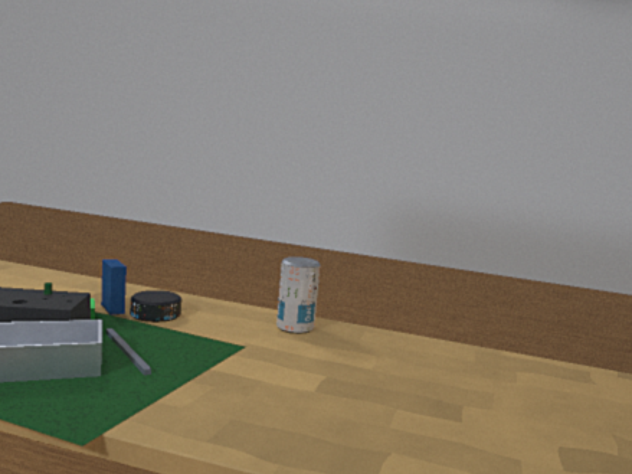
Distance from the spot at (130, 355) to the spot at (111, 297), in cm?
20.6 cm
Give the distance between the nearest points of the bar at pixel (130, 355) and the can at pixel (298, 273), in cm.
25.4 cm
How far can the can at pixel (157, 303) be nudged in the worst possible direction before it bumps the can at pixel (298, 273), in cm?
16.8 cm
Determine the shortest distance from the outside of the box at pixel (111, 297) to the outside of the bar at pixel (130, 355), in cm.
8.9 cm
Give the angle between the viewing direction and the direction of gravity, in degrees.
81 deg
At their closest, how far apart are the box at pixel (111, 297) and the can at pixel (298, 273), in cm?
26.1 cm
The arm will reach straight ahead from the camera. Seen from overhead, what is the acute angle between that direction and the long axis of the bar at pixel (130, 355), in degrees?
36 deg
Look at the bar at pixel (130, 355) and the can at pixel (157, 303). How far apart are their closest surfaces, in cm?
6.9 cm
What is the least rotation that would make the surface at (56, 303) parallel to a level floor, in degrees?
1 deg
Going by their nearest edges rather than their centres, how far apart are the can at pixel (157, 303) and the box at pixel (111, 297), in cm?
0.8 cm
